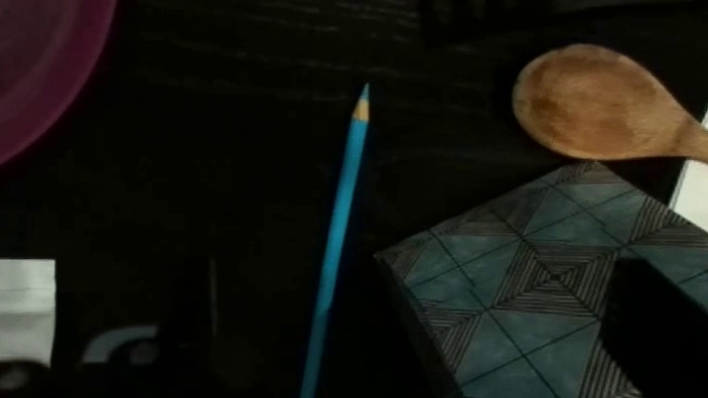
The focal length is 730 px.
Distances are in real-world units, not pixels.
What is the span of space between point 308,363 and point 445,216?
0.313 feet

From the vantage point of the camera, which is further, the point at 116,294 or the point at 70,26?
the point at 116,294

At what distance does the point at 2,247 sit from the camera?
28.9 cm

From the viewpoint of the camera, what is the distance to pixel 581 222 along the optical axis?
30.1 cm

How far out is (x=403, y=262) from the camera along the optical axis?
0.318 metres

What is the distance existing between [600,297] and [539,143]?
0.096 m

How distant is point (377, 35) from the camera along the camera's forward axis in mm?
299

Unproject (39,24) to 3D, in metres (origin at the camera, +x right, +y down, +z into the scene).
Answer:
(-0.116, -0.065, 0.259)

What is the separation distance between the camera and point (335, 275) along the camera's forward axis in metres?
0.333

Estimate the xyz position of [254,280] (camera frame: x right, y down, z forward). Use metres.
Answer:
(-0.045, 0.037, 0.326)

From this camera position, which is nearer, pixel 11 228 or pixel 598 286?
pixel 598 286

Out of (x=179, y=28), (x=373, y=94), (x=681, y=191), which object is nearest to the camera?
(x=179, y=28)

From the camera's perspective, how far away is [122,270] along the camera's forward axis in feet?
1.008

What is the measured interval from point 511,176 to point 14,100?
0.215 m

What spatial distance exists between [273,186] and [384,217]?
0.178 feet

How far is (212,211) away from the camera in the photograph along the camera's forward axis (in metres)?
0.308

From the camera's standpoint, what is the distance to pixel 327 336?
13.64 inches

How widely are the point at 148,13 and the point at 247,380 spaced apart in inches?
6.93

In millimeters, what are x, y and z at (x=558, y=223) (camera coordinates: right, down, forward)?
(81, 10, 304)

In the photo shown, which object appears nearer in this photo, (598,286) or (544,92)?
(598,286)

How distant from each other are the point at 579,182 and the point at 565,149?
0.051 feet

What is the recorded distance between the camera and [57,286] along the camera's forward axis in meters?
0.302

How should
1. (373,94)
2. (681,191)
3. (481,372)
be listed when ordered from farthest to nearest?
1. (681,191)
2. (373,94)
3. (481,372)
